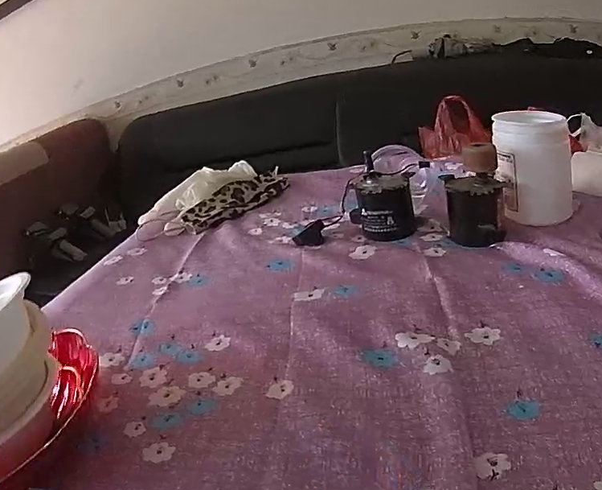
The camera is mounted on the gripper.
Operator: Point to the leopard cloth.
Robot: [229, 199]
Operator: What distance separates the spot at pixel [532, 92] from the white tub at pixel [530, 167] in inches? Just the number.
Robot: 44.6
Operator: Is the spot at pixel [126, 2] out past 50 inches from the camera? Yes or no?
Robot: Yes
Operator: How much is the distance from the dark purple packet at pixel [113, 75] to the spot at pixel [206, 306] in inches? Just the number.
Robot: No dark purple packet in view
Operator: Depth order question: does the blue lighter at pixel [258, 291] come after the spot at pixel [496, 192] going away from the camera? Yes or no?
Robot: No blue lighter in view
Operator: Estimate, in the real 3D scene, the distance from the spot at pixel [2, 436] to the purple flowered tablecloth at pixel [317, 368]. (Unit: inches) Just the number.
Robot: 8.2
